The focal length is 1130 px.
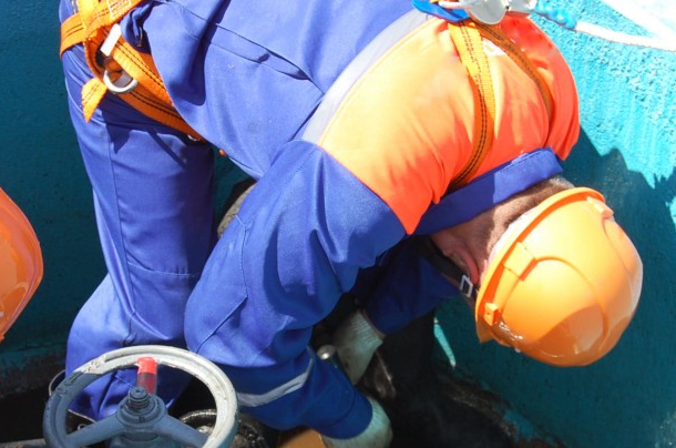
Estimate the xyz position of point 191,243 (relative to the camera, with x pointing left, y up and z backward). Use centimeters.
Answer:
(33, -4, -254)

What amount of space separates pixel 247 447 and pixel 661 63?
4.22ft

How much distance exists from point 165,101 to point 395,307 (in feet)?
2.47

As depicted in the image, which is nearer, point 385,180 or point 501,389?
point 385,180

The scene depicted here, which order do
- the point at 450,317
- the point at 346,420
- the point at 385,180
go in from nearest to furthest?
1. the point at 385,180
2. the point at 346,420
3. the point at 450,317

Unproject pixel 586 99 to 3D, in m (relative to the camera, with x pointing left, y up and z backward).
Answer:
(-0.61, 0.31, -2.83)

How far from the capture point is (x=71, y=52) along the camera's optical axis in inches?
95.8

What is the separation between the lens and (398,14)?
198 cm

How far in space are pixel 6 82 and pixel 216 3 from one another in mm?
1242

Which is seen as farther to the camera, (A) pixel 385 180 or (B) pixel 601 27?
(B) pixel 601 27

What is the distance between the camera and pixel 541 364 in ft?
10.6

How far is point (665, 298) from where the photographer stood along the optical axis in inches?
109

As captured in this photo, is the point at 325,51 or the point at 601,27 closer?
the point at 325,51

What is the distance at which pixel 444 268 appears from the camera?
2272mm

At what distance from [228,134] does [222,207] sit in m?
1.15

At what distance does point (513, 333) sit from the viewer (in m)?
2.12

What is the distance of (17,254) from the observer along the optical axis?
2007 millimetres

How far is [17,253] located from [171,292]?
0.58 meters

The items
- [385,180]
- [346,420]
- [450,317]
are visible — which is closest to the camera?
[385,180]

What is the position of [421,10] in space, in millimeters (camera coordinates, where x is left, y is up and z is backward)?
(-145, 370, -1985)

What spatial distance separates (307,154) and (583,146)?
1.21 metres

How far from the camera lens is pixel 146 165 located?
95.6 inches

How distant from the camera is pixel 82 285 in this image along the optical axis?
3.57m
